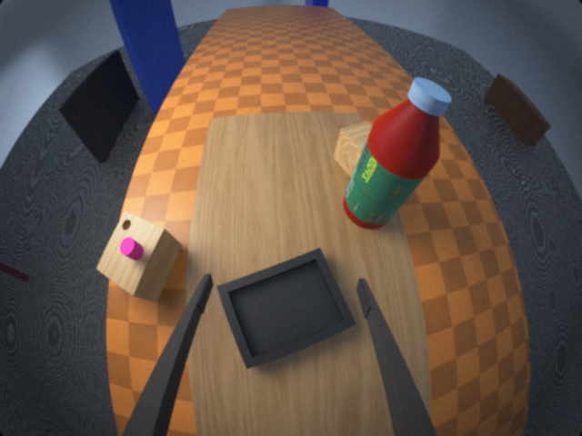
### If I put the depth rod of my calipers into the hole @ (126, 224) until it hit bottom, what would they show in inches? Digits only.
0.3

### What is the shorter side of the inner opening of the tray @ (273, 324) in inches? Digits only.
2.6

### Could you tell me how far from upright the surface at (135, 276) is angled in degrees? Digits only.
89

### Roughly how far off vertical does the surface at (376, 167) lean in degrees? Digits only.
0

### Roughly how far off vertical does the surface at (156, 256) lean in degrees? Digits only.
1

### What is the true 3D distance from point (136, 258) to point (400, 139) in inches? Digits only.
9.7

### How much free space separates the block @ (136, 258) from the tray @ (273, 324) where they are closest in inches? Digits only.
2.5

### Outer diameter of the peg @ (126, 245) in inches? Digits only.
0.7

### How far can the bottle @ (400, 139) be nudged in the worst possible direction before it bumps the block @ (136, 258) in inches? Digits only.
7.6

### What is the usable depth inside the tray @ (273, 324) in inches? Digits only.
0.3

